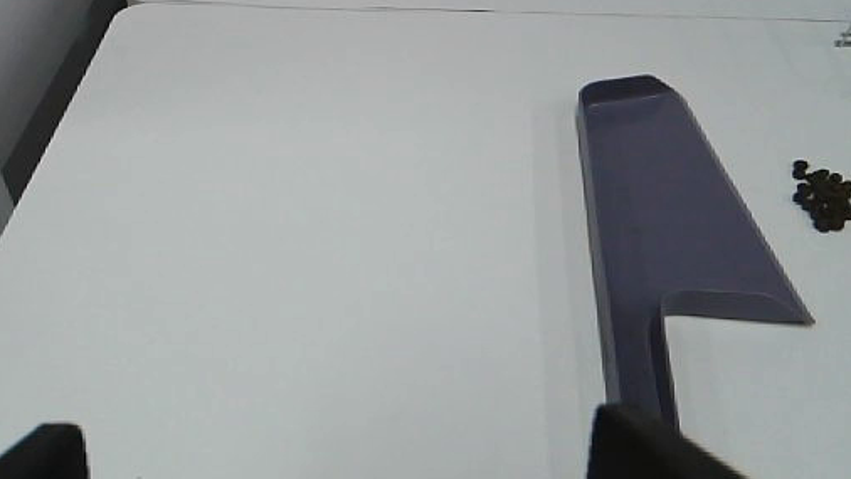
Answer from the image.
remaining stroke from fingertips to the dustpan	0.37 meters
